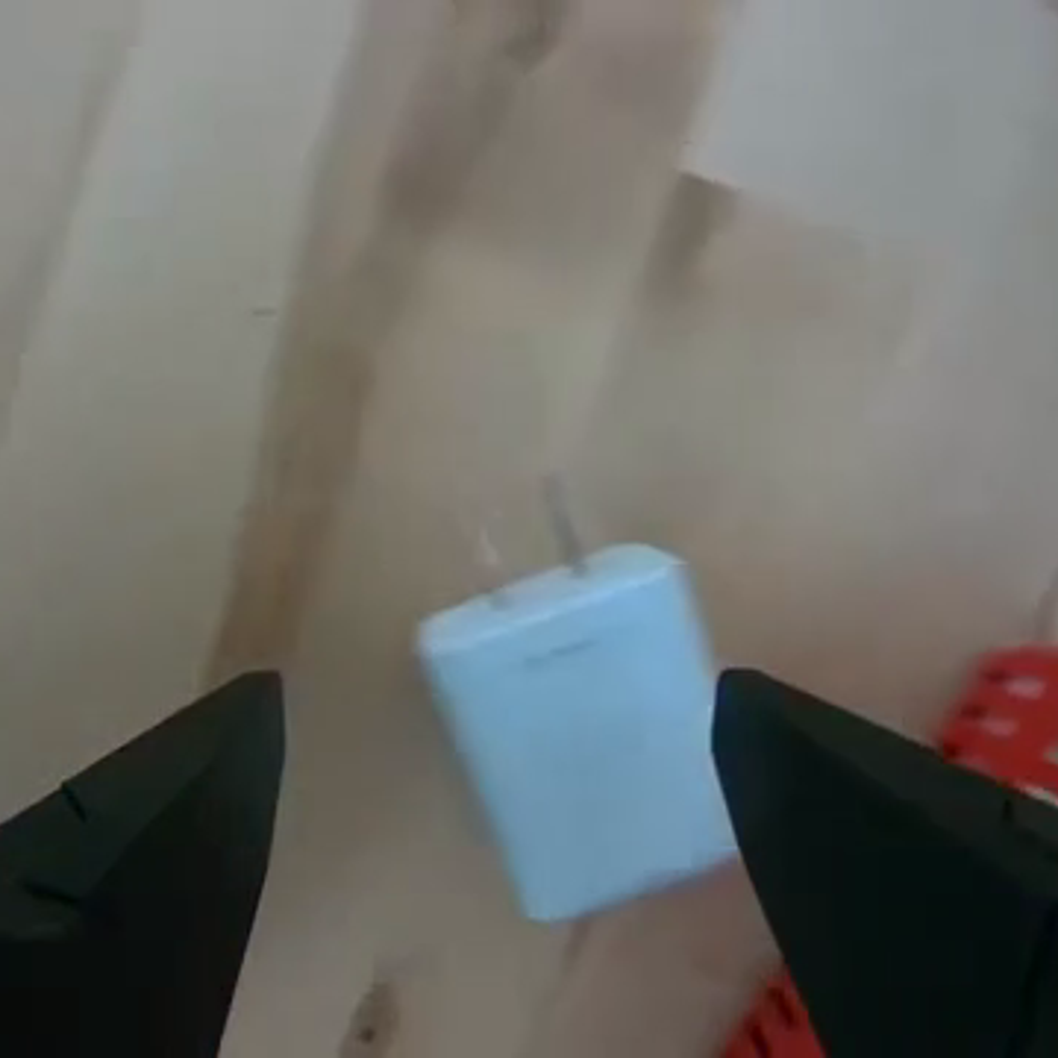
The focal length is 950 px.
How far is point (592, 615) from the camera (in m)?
0.130
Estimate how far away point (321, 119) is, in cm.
14.7
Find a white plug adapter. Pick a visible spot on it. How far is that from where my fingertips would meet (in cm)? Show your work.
Where the fingertips would meet: pixel (505, 704), depth: about 11.0 cm
White plug adapter: pixel (577, 730), depth: about 13.1 cm
Ahead = object depth - fingertip depth = 13.1 - 11.0 = 2.1 cm
Right of the fingertips: about 1.2 cm
Down from the fingertips: about 0.7 cm
Distance = sqrt(ahead^2 + right^2 + down^2) = sqrt(2.1^2 + 1.2^2 + 0.7^2) = 2.5 cm
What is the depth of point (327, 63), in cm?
14.6
